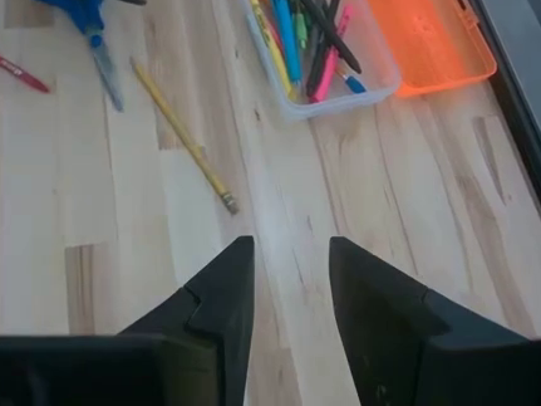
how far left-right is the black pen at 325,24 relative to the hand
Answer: Right 67 mm
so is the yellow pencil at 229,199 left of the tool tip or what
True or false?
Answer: True
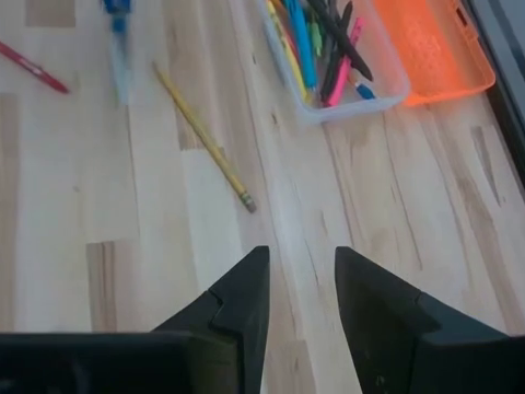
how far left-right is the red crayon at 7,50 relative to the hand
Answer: Left 260 mm
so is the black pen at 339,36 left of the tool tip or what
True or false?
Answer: False
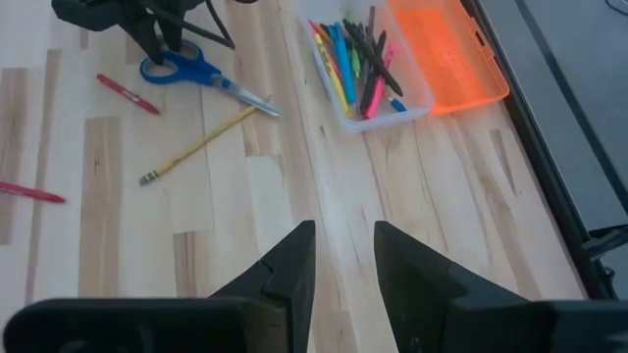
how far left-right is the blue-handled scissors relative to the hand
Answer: Left 169 mm
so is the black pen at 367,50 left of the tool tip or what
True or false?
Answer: False
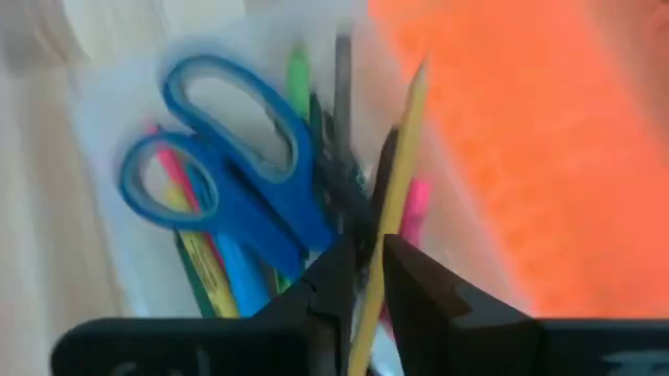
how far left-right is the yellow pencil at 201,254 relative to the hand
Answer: Left 68 mm
